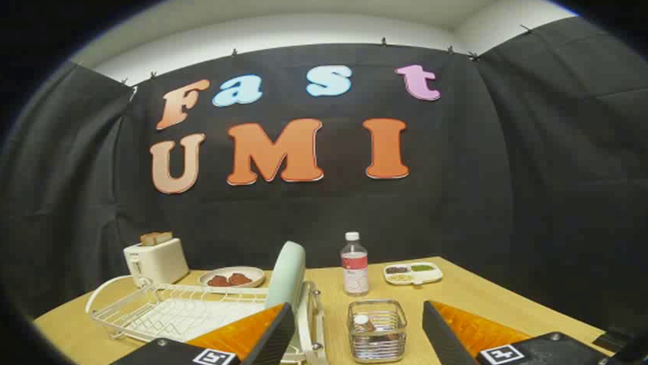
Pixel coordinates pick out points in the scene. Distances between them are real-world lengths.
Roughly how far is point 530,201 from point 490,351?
92.7 cm

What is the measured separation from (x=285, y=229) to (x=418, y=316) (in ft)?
1.87

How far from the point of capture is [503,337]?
0.07 meters

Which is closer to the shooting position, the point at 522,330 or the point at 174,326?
the point at 522,330

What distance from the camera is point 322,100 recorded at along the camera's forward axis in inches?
35.53

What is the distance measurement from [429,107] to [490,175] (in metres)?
0.38

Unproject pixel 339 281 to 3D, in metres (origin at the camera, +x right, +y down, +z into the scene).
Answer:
(0.040, 0.322, 0.666)

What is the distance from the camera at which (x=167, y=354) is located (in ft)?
0.20

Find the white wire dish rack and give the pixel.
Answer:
(181,311)

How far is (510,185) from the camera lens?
784mm

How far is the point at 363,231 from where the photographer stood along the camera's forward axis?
2.787 ft

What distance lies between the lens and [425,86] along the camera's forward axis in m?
0.90

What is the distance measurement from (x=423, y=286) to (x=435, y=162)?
1.718 ft

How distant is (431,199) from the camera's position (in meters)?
0.85

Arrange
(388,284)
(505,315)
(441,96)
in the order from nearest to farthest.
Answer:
(505,315), (388,284), (441,96)

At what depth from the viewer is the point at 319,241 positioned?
2.788ft

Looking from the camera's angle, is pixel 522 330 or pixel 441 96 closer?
pixel 522 330

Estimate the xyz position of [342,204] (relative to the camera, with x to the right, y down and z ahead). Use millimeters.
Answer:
(63, 86, 860)
